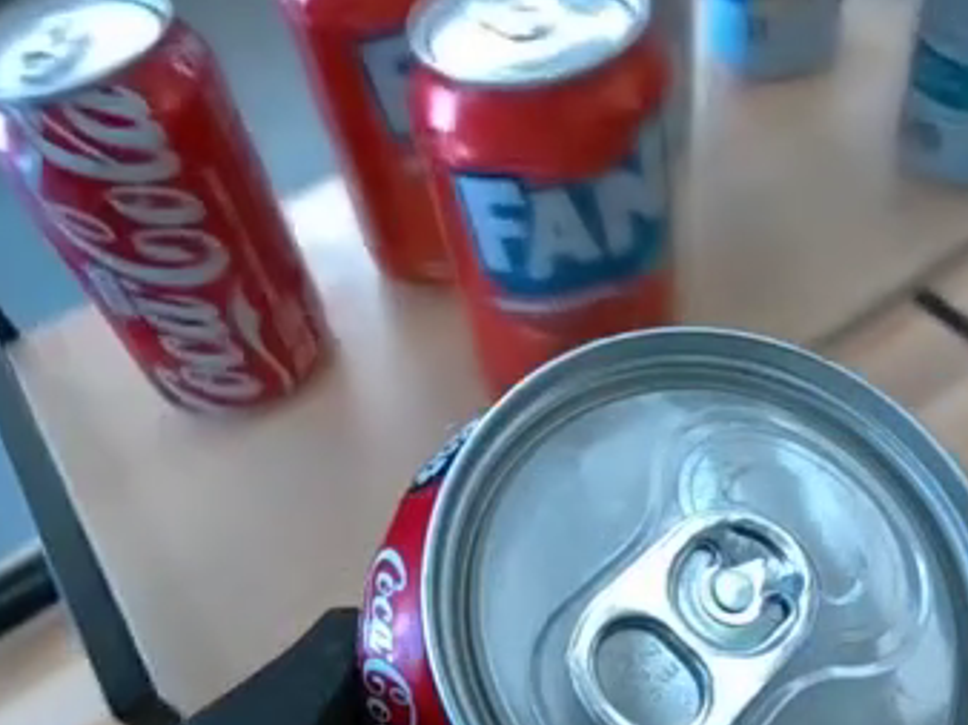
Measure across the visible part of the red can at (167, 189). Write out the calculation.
Real span ≈ 6.0 cm
Edges: (51, 240), (254, 152)
Apparent span = √((254 - 51)² + (240 - 152)²) = 221 px
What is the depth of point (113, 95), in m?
0.228
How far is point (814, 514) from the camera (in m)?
0.091
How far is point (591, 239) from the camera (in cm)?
23.0
